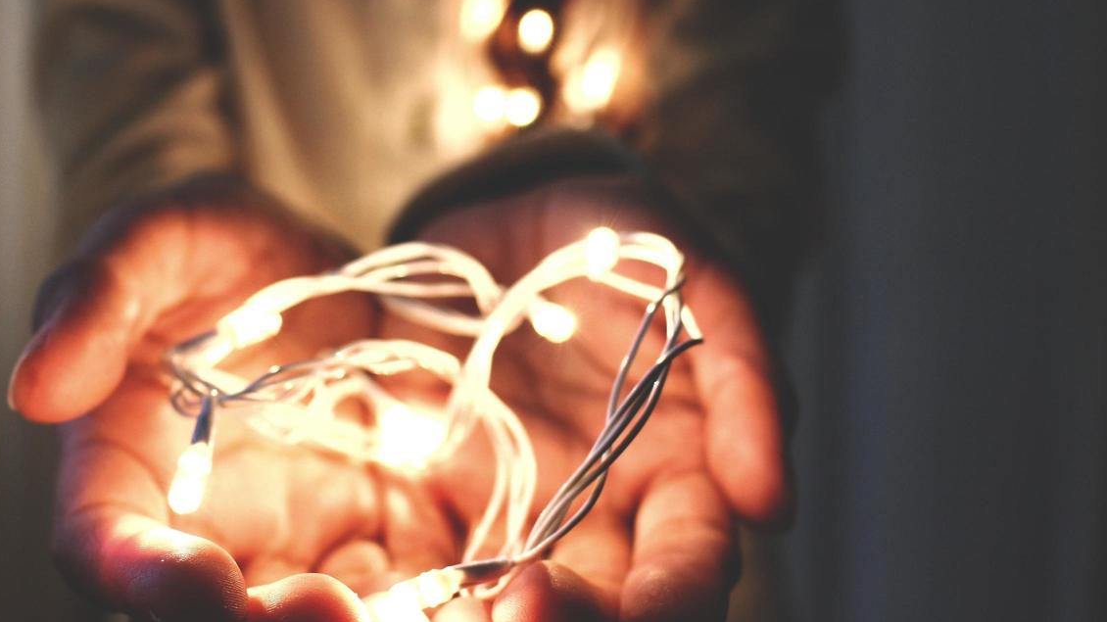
1. What distance separates the string of fairy lights seen at x=468, y=380 from the camera?
23.8 cm
